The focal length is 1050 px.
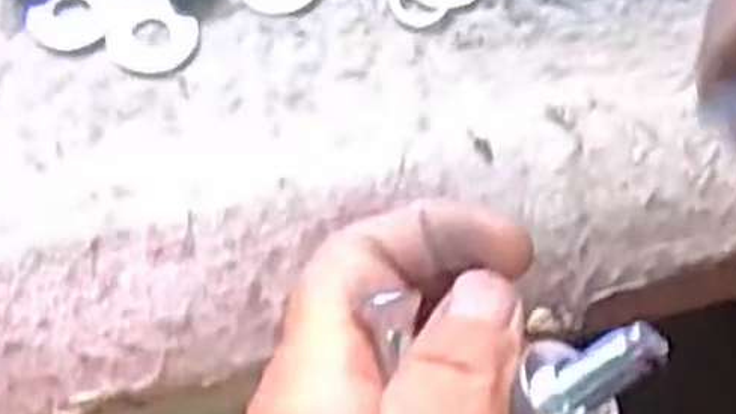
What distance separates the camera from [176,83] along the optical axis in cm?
24.9

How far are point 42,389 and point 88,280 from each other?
0.082 feet

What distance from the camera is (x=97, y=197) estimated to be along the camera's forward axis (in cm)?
23.0

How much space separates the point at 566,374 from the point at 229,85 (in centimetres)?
10.9

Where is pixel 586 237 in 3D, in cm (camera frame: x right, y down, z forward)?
(4.8, 0.7, 23.8)

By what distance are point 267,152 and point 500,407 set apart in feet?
0.274

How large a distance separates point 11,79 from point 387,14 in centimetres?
9.2

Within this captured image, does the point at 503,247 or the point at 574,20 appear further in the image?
the point at 574,20

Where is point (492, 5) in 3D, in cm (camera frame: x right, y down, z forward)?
(3.1, -5.0, 26.8)

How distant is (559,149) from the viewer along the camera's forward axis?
0.797ft

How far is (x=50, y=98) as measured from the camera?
24.4 centimetres

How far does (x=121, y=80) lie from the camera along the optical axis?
0.248 m

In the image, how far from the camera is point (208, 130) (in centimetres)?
24.2

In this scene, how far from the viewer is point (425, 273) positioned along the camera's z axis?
21.5 centimetres

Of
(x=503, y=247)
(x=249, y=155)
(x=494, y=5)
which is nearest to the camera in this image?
(x=503, y=247)

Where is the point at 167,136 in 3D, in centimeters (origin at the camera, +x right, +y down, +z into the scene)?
(-4.6, -1.6, 24.1)

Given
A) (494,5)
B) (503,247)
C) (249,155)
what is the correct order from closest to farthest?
(503,247) → (249,155) → (494,5)

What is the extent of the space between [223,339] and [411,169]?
0.184 feet

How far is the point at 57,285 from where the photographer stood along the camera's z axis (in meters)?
0.221

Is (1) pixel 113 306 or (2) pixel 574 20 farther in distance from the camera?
(2) pixel 574 20

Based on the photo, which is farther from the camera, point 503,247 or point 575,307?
point 575,307

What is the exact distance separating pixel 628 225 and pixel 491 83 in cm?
4.7

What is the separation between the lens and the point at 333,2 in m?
0.264
